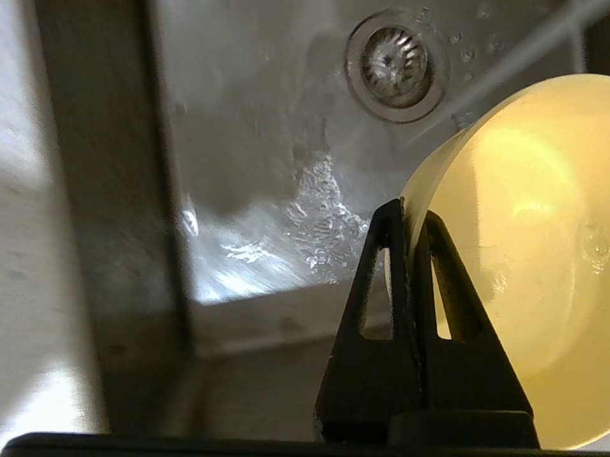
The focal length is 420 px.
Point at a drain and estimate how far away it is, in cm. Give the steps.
Pixel: (396, 65)
Endpoints: (355, 28), (435, 107)
Size in the image = √((435 - 355)² + (107 - 28)²) = 112 px
Physical size ≈ 11.9 cm
Depth = focal length × physical size / size in the image = 420 × 11.9 / 112 = 44.6 cm
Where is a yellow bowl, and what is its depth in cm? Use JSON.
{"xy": [563, 188], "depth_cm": 17.1}
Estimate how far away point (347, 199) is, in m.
0.437
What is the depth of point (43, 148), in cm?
17.2
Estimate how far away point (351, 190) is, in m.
0.438
